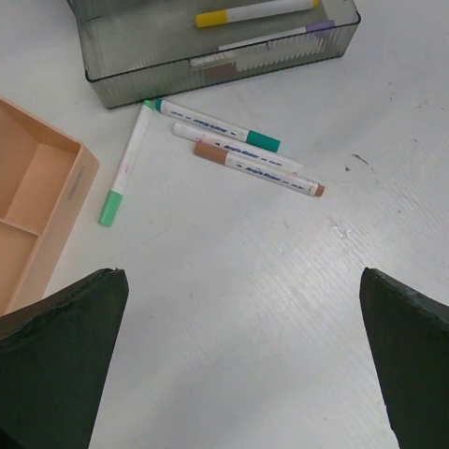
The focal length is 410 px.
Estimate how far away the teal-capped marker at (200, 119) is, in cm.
38.2
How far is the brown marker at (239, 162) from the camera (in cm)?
37.4
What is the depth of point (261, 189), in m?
0.371
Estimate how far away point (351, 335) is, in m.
0.346
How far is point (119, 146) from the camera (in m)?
0.378
